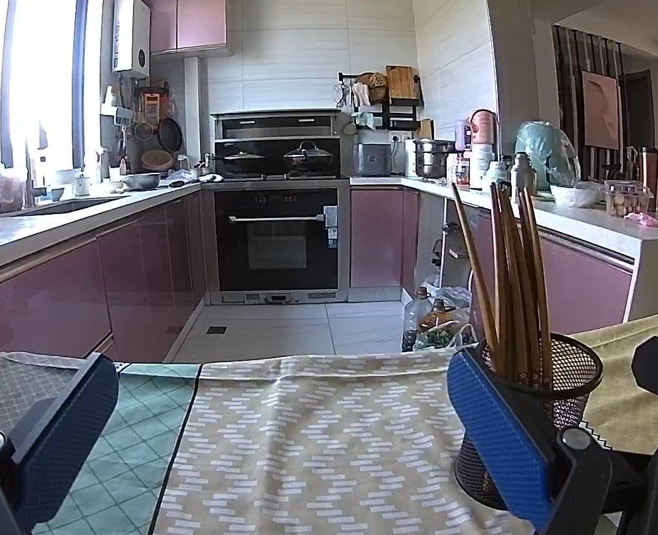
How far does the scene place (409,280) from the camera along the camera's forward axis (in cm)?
249.4

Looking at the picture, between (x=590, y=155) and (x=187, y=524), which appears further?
(x=590, y=155)

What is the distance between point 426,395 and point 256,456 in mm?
167

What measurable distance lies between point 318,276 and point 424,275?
0.694 meters

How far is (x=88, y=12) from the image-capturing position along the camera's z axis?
1.809m

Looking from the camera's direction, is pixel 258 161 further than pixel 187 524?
Yes

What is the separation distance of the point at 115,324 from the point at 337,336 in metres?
1.244

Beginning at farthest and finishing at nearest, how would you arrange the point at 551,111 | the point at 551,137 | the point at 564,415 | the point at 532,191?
the point at 551,111 → the point at 551,137 → the point at 532,191 → the point at 564,415

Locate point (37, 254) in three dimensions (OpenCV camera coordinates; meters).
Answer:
(-0.645, -0.018, 0.745)

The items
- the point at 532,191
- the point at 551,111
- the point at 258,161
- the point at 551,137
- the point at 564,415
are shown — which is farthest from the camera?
the point at 551,111

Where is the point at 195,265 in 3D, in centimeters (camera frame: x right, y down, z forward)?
(-79.5, -0.7, 236.6)

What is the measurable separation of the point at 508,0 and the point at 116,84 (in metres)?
2.316

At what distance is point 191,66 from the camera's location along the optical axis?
8.481ft

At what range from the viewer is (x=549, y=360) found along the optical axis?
250 millimetres

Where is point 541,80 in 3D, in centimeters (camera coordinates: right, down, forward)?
(187.6, -154.7, 291.2)

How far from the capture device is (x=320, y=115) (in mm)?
2735

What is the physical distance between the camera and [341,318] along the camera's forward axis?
240.8 centimetres

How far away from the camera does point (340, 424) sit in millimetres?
328

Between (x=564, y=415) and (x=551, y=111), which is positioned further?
(x=551, y=111)

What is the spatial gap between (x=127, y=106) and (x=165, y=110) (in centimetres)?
38.3

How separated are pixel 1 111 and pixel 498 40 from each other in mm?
2322

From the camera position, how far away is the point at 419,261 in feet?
7.496

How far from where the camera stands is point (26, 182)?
1.240 m
